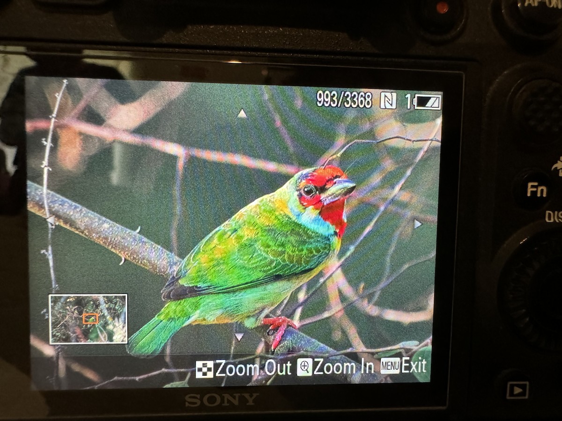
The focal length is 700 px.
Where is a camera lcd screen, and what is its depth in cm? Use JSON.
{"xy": [231, 235], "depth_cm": 10.5}
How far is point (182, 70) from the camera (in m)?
0.10
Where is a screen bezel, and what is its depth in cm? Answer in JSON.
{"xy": [441, 261], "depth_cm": 10.7}
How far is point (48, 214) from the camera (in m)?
0.10
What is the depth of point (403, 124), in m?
0.10
